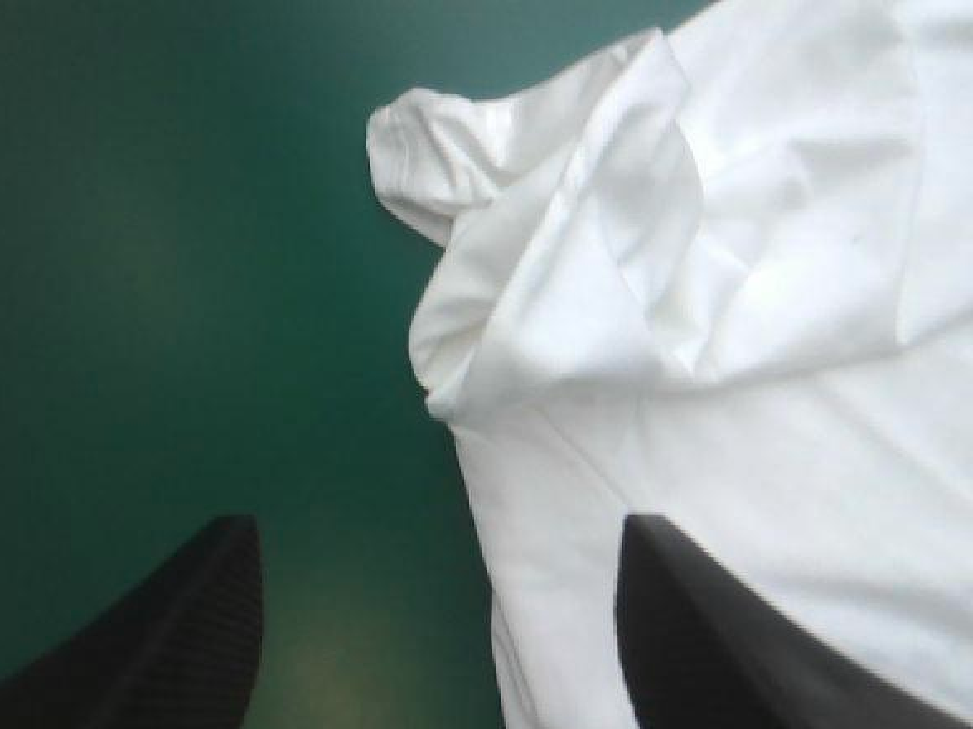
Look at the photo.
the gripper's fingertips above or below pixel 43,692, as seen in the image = above
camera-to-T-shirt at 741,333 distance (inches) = 12.2
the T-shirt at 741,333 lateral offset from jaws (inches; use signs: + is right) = 4.5
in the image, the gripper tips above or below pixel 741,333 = below
